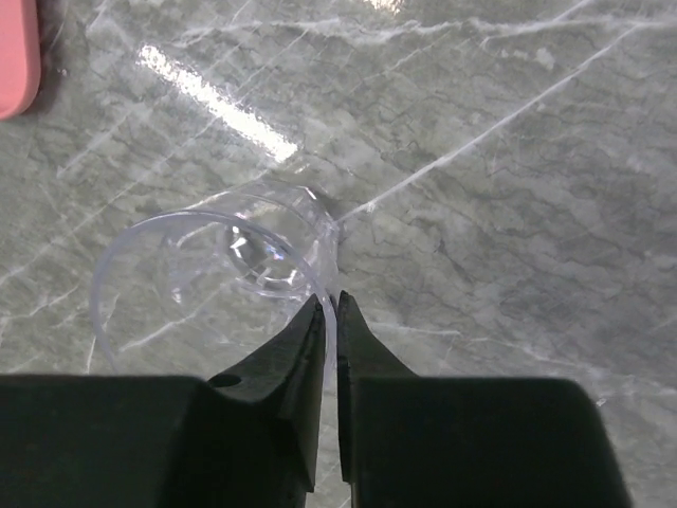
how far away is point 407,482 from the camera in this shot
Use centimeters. 2.9 cm from the camera.
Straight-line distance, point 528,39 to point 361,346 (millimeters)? roughly 145 mm
